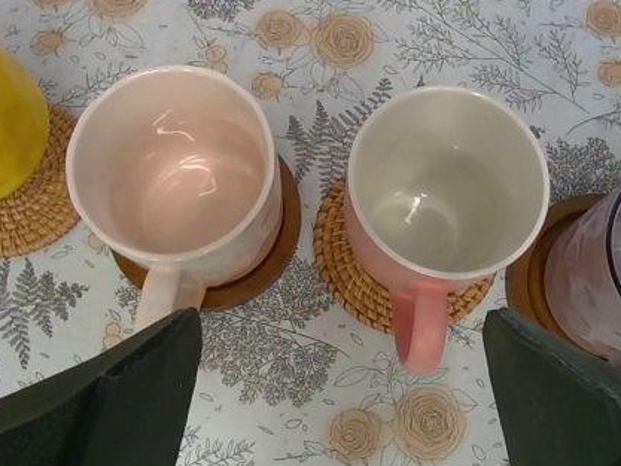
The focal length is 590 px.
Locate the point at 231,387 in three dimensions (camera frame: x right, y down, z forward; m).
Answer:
(-0.043, 0.084, 0.317)

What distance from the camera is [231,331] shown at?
325 mm

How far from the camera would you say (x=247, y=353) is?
12.68 inches

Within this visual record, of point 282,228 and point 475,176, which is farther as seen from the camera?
point 282,228

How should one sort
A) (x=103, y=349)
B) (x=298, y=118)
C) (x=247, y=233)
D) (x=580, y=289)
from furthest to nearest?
(x=298, y=118), (x=103, y=349), (x=580, y=289), (x=247, y=233)

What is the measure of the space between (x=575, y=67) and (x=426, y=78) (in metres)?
0.097

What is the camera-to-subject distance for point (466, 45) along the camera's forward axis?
0.369 m

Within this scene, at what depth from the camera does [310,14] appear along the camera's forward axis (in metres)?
0.376

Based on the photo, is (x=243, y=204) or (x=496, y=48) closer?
(x=243, y=204)

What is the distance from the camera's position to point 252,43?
371mm

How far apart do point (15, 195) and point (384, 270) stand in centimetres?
22.1

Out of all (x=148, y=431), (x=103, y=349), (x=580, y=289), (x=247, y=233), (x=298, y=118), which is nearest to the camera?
(x=148, y=431)

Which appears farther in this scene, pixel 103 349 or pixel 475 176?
pixel 103 349

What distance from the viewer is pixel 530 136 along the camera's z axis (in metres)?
0.234

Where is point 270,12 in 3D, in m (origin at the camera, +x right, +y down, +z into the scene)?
(-0.025, -0.140, 0.376)

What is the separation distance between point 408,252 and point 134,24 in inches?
8.78

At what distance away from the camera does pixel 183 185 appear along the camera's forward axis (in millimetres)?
339

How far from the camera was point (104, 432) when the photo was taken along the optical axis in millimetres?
93

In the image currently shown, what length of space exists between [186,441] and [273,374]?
0.188 ft

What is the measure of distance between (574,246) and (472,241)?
0.050 meters

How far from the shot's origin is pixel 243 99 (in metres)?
0.256

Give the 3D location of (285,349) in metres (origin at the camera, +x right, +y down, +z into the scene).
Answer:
(-0.014, 0.064, 0.322)

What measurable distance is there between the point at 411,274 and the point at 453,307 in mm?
104
